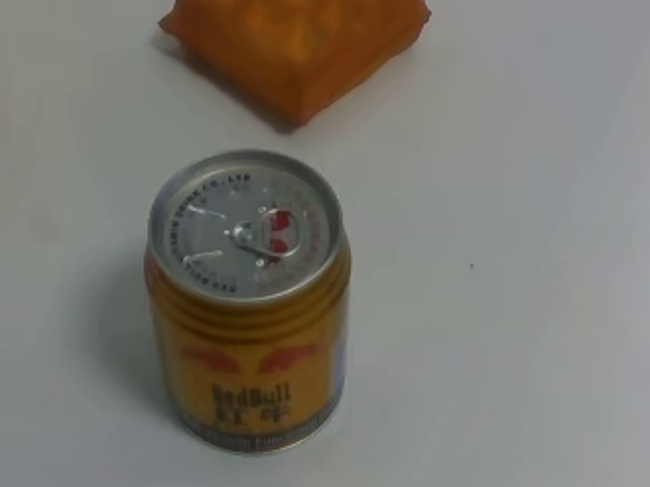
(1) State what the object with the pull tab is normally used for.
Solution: It is used to hold a drink.
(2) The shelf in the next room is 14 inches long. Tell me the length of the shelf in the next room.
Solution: The shelf is 14 inches long.
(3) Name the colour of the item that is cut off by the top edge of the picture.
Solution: Orange
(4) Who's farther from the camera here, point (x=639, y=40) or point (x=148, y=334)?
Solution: Point (x=639, y=40).
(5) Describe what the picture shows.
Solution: A gold Red Bull can stands on a plain pale surface, with part of an orange item behind it.
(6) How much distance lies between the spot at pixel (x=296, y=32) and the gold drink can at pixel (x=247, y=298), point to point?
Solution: Approximately 18 centimeters.
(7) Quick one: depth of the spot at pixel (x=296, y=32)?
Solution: Approximately 49 centimeters.
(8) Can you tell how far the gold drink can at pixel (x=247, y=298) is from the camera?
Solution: Approximately 35 centimeters.
